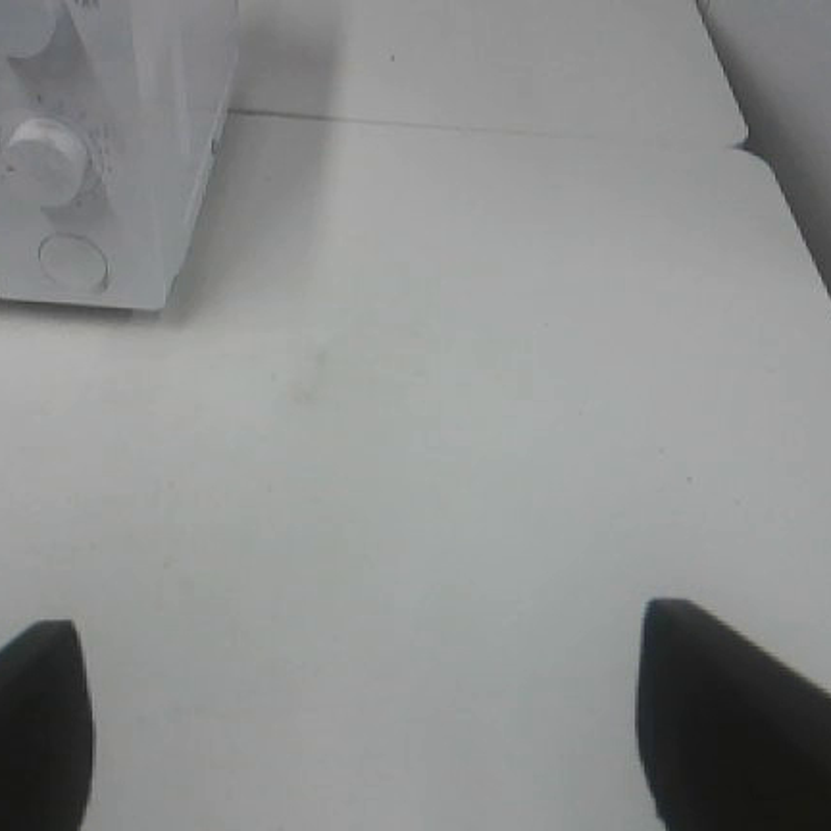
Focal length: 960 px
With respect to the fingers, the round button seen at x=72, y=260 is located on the left.
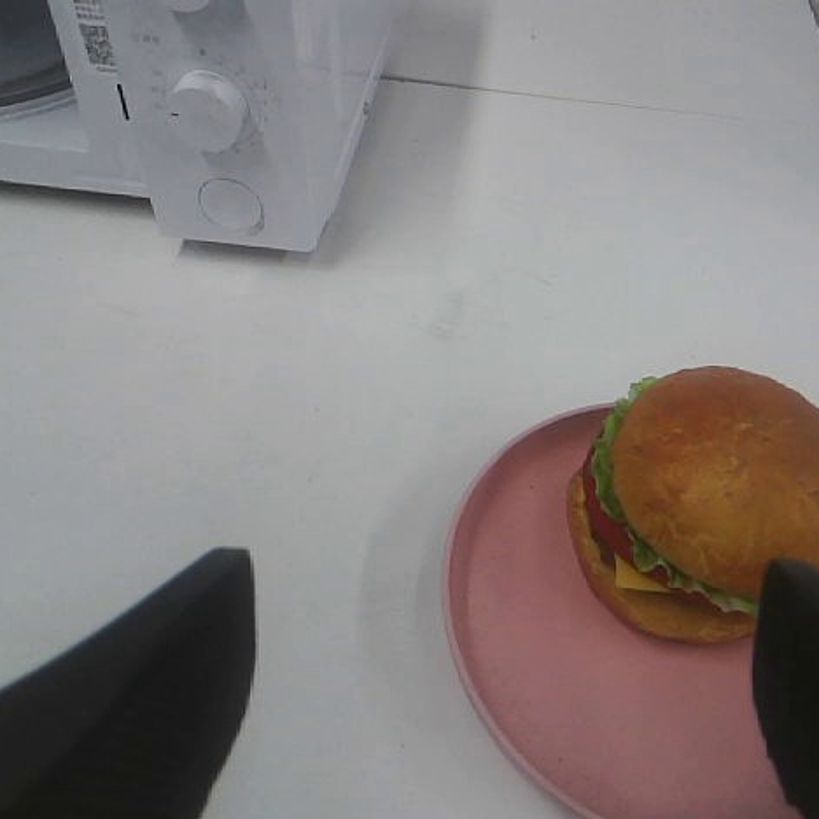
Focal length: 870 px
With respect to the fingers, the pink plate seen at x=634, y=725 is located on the right.
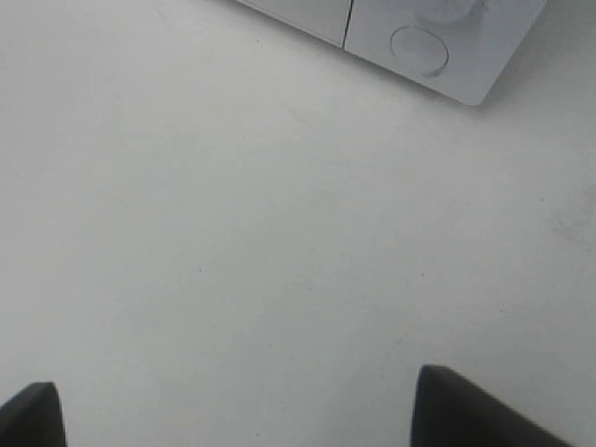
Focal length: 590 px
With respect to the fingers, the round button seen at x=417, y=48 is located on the right.
